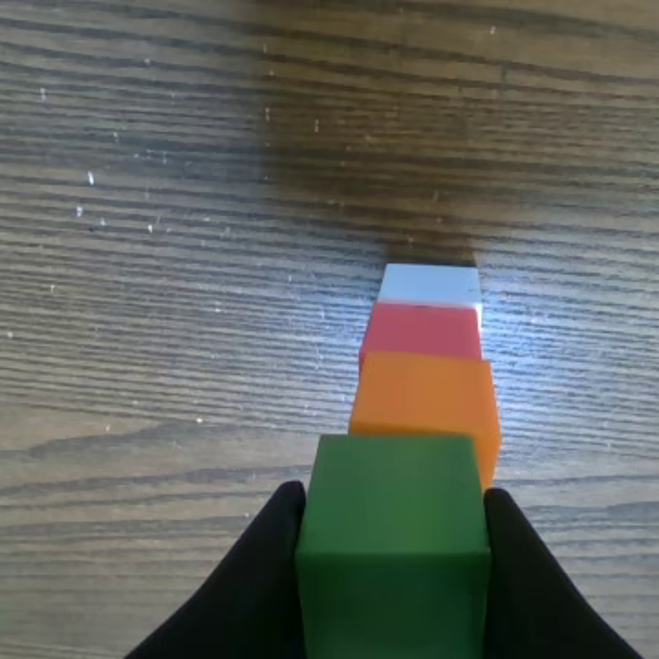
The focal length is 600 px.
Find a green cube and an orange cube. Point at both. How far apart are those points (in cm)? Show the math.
Green cube: at (392, 546), depth ≈ 7.9 cm
Orange cube: at (425, 392), depth ≈ 11.2 cm
Gap across the image ≈ 1.8 cm
Depth gap = 11.2 − 7.9 = 3.3 cm
Distance = √(gap across the image² + depth gap²) = √(1.8² + 3.3²) = 3.8 cm
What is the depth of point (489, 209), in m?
0.162
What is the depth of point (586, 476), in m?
0.197
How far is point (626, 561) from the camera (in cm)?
21.1
